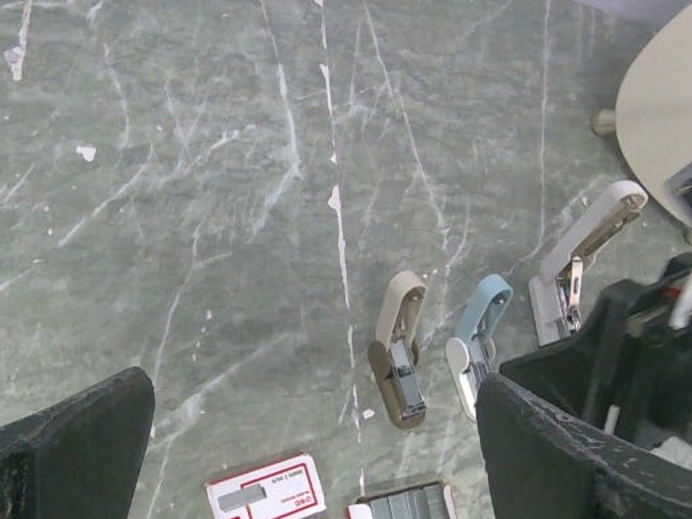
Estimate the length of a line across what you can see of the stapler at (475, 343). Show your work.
Real size ≈ 3.3 cm
Edge pixels: (454, 337), (495, 350)
Apparent size = sqrt((495 - 454)^2 + (350 - 337)^2) = 43 px
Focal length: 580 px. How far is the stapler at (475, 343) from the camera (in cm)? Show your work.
Distance from the camera = focal length * real size / apparent size = 580 * 3.3 / 43 = 44.5 cm
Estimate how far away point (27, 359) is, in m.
0.334
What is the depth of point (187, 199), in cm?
40.0
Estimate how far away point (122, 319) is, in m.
0.360
